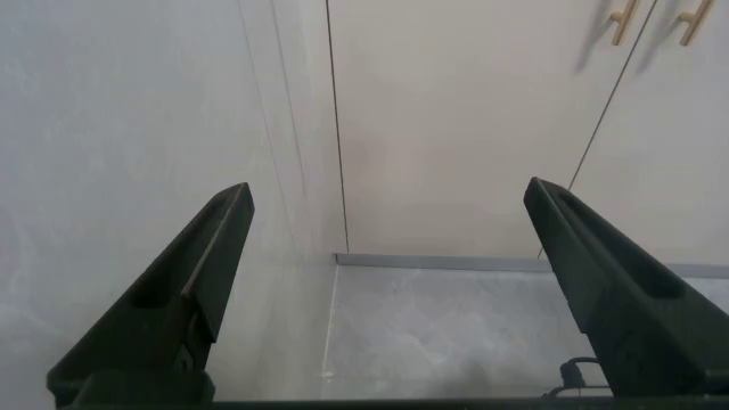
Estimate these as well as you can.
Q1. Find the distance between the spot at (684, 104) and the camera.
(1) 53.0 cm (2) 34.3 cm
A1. (1)

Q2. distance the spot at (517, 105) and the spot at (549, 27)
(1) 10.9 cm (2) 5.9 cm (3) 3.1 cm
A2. (1)

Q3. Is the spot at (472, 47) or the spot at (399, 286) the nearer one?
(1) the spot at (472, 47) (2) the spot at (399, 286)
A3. (1)

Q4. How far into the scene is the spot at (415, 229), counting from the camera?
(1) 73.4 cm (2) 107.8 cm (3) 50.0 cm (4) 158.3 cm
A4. (1)

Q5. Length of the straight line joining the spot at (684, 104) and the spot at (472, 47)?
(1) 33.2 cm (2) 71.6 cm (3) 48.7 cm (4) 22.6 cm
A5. (1)

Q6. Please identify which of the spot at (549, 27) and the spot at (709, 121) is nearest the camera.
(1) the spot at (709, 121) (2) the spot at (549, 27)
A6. (2)

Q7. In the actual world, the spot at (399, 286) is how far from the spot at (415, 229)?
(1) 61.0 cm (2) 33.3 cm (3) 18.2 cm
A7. (3)

